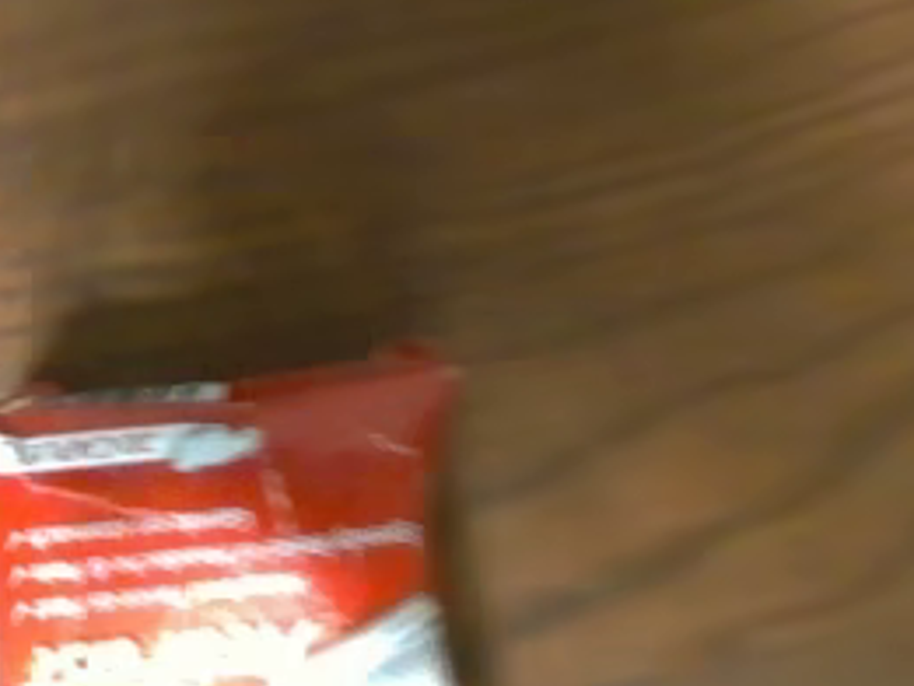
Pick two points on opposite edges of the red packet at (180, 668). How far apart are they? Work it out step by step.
True span ≈ 6.1 cm
Edges: (0, 684), (443, 646)
Apparent span = √((443 − 0)² + (684 − 646)²) = 445 px
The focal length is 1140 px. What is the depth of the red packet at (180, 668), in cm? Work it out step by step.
Depth = focal length × true span ÷ apparent span = 1140 × 6.1 ÷ 445 = 15.6 cm
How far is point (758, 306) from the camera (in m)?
0.214
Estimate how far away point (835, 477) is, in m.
0.214
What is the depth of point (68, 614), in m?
0.155
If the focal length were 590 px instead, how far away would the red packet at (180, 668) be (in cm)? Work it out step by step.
Depth = focal length × true span ÷ apparent span = 590 × 6.1 ÷ 445 = 8.1 cm
